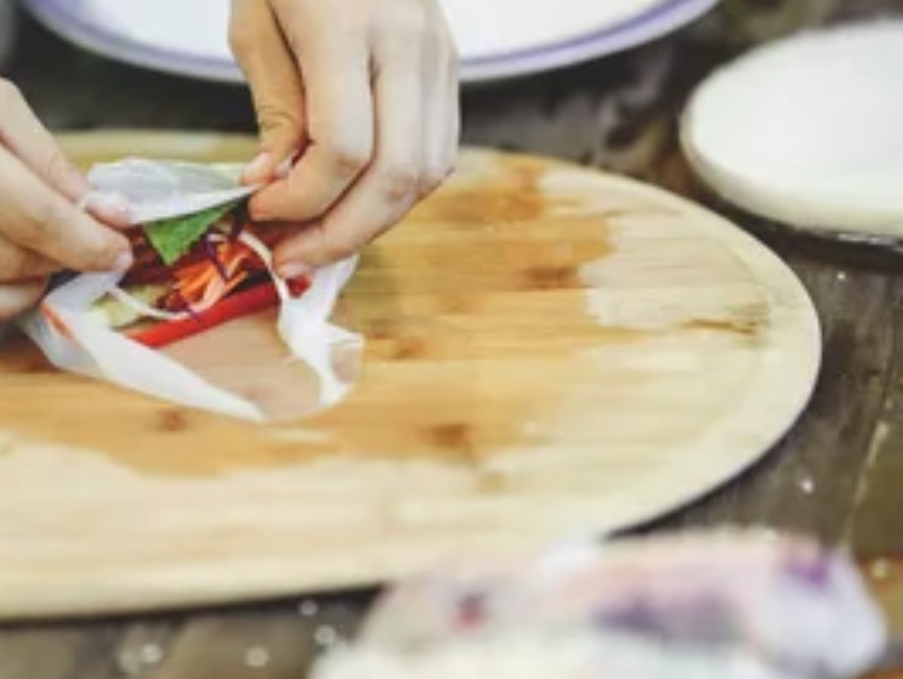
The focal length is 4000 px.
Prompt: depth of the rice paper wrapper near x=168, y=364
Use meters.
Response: About 1.29 metres.

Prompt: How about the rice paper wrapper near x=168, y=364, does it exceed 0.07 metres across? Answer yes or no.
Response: Yes.

